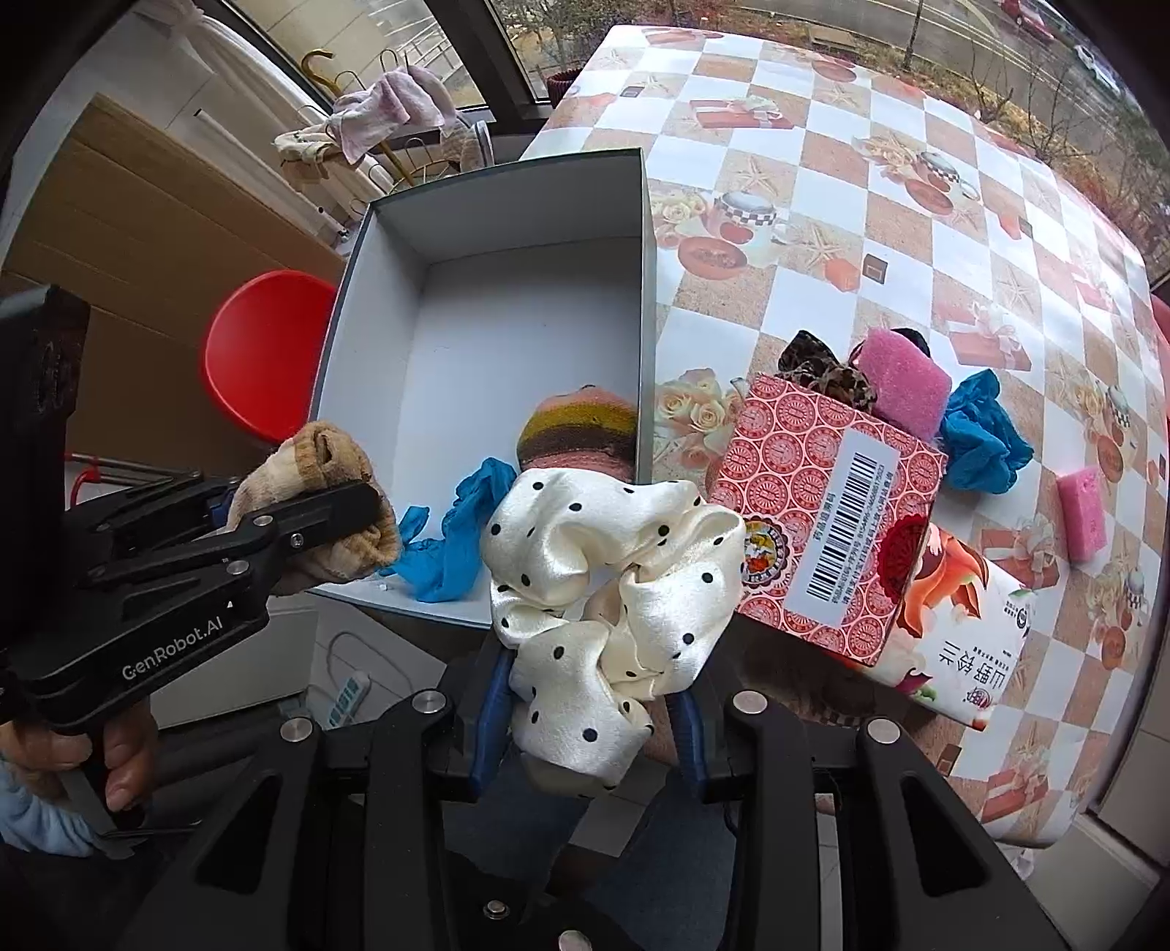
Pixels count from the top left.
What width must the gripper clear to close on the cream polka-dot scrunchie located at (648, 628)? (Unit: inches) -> 2.1 in
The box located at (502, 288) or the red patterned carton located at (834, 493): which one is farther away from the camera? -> My answer is the box.
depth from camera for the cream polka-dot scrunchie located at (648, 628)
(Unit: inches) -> Estimated at 3.3 in.
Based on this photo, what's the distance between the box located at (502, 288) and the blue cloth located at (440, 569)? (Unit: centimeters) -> The distance is about 22.4 cm.
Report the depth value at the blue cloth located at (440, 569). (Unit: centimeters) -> Estimated at 26.9 cm.
